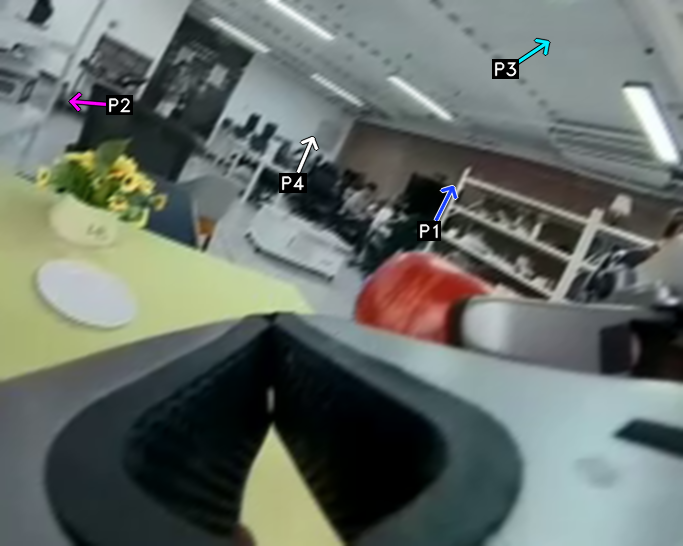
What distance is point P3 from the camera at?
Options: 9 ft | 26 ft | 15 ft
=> 9 ft
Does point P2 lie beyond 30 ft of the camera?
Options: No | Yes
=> No
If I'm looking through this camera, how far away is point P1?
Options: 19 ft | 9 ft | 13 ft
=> 19 ft
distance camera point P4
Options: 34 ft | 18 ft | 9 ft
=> 18 ft
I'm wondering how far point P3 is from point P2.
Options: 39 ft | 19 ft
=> 19 ft
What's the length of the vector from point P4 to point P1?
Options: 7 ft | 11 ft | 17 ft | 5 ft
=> 7 ft
